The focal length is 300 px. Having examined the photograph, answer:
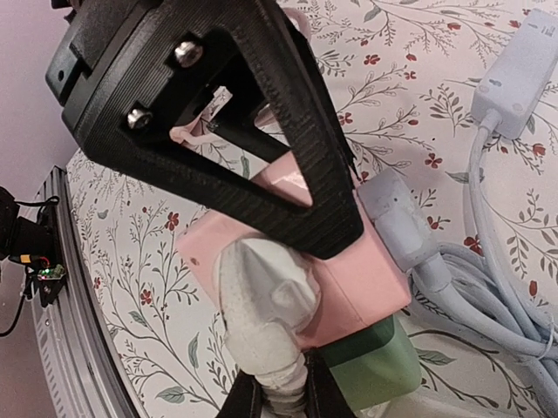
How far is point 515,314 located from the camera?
0.131 metres

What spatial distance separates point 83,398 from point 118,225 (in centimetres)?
20.7

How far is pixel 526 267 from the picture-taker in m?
0.138

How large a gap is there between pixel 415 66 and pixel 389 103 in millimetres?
53

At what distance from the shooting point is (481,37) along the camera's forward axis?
215mm

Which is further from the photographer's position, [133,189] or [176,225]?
[133,189]

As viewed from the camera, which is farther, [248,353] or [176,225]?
[176,225]

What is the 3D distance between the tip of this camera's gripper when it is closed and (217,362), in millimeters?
129

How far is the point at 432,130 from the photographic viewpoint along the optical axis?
20.2 cm

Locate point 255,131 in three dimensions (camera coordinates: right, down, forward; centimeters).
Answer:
(-1.3, -3.8, 14.6)

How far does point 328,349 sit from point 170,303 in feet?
0.593

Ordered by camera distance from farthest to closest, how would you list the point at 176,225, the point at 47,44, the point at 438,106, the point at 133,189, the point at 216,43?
1. the point at 47,44
2. the point at 133,189
3. the point at 176,225
4. the point at 438,106
5. the point at 216,43

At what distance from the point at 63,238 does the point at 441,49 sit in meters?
0.528

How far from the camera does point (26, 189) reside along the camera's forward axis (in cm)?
47.6

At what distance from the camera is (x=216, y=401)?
0.601 feet

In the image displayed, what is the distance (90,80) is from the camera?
6.1 centimetres

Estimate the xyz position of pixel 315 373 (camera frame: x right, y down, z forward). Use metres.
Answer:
(0.010, 0.046, 0.074)

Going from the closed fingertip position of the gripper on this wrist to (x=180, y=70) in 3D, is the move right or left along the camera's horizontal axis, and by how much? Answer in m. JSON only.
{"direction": "left", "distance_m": 0.024}

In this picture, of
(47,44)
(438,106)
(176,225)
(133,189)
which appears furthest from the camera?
(47,44)

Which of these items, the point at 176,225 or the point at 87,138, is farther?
the point at 176,225

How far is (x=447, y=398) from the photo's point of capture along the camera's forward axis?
5.08 inches

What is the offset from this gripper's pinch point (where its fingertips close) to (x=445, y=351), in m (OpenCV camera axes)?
(0.096, 0.032, 0.049)

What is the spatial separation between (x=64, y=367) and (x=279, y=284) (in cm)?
36.5

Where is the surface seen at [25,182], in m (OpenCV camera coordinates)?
(-0.538, -0.053, 0.468)

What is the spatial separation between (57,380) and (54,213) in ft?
0.882

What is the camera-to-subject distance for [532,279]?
134 millimetres

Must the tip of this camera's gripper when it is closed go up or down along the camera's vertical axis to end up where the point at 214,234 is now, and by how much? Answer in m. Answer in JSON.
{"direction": "up", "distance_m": 0.044}
